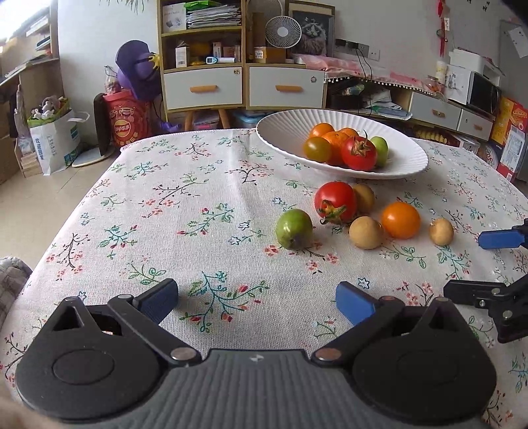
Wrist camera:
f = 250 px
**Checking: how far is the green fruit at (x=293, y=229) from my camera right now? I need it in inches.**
I'd say 6.7 in.

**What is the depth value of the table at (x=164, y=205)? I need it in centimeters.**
Around 22.3 cm.

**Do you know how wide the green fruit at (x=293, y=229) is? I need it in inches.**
Roughly 1.1 in.

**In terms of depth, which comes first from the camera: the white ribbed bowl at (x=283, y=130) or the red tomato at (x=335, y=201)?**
That's the red tomato.

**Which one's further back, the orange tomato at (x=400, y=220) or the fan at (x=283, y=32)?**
It's the fan.

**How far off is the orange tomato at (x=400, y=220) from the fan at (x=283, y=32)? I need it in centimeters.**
About 120.4 cm, straight-line.

